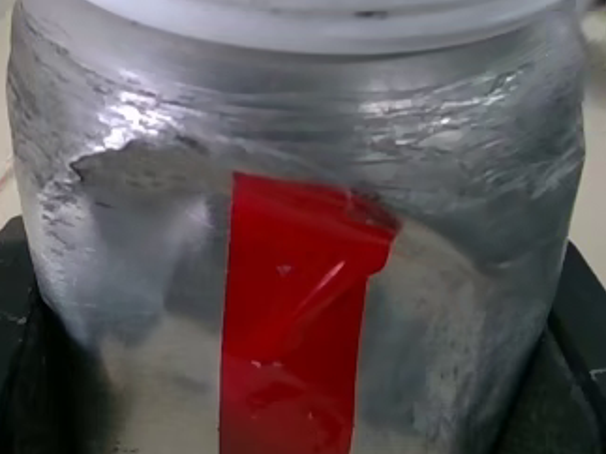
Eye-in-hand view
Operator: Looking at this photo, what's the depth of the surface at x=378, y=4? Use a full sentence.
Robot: From the lens, the surface at x=378, y=4 is about 5.1 cm away.
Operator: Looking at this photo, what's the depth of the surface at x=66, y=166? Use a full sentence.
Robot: From the lens, the surface at x=66, y=166 is about 5.8 cm away.
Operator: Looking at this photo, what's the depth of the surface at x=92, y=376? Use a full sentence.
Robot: From the lens, the surface at x=92, y=376 is about 6.7 cm away.
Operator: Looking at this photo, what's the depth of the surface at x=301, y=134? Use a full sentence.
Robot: From the lens, the surface at x=301, y=134 is about 5.4 cm away.
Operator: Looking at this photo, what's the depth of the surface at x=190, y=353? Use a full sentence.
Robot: From the lens, the surface at x=190, y=353 is about 6.1 cm away.
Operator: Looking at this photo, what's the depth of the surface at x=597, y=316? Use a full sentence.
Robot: From the lens, the surface at x=597, y=316 is about 7.2 cm away.
